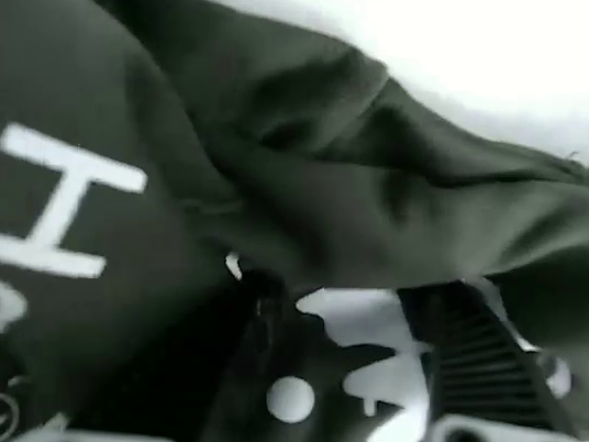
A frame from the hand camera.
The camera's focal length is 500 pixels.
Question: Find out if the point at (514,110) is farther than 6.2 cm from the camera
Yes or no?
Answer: Yes.

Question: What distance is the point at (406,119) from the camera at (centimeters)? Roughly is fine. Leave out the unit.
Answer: 9

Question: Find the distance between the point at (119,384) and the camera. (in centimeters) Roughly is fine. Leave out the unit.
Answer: 9

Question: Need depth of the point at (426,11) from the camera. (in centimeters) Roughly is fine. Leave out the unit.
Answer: 9

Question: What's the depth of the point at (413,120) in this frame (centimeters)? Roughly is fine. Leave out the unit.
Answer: 9

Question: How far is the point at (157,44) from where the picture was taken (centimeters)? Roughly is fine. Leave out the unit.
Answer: 9

